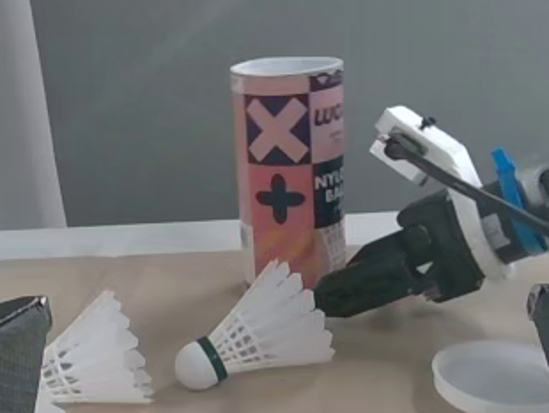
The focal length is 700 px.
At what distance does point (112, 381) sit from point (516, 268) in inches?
11.63

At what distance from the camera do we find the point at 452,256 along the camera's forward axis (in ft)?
1.27

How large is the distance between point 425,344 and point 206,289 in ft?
0.51

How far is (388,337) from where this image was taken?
401mm

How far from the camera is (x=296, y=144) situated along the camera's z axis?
16.73 inches

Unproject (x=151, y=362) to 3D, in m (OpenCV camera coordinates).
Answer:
(-0.068, 0.086, 0.377)

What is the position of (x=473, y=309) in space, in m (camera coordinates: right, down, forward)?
(0.123, 0.063, 0.433)

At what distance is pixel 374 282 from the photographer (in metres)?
0.40

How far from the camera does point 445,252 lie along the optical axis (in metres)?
0.39

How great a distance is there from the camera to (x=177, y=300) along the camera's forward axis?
0.46 m

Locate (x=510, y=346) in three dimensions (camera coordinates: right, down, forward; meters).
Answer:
(0.127, 0.075, 0.376)

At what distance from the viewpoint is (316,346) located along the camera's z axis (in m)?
0.36

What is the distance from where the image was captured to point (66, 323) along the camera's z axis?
1.396 ft

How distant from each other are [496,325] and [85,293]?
27.1 centimetres

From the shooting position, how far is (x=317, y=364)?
1.223 feet
